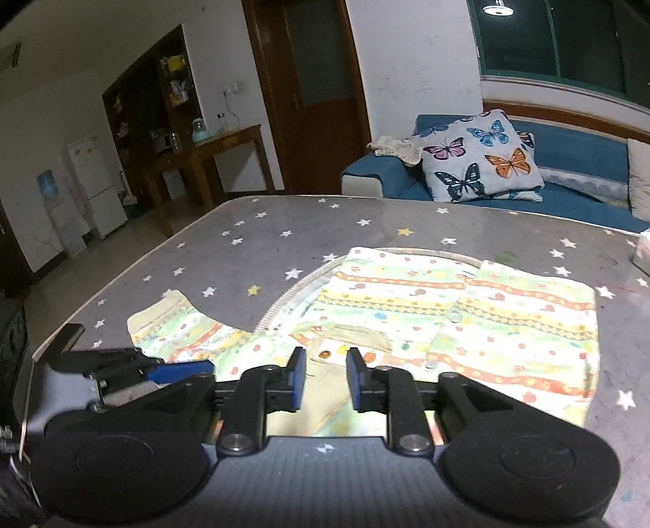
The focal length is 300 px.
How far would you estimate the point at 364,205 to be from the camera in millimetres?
589

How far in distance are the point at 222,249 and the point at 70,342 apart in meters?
0.341

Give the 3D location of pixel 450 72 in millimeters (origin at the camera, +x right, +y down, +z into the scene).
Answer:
(787, -1316, 1436)

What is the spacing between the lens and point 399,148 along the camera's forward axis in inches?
56.80

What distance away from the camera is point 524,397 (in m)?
0.199

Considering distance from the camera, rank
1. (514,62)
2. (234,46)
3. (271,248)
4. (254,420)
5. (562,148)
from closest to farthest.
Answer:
(254,420), (271,248), (562,148), (514,62), (234,46)

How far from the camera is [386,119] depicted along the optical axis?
1839 mm

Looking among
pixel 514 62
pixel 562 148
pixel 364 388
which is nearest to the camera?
pixel 364 388

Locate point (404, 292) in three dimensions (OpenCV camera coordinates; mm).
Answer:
(95, 14, 352)

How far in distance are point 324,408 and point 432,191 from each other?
1.362 m

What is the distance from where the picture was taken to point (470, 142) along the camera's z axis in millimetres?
1293

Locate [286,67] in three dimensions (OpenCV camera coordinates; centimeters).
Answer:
(-33.4, -182.0, 208.0)

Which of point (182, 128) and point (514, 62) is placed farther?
point (182, 128)

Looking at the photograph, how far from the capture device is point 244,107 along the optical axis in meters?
2.317

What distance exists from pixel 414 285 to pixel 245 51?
104.45 inches

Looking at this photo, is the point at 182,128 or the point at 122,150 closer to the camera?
the point at 182,128

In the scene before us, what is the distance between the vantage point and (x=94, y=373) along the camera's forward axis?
0.546 feet

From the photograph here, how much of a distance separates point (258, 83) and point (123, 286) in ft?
7.647

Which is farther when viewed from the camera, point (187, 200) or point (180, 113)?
point (187, 200)

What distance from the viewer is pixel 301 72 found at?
2.038m

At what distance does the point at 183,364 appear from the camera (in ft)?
0.730

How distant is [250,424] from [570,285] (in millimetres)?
382

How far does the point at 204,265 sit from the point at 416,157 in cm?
131.5
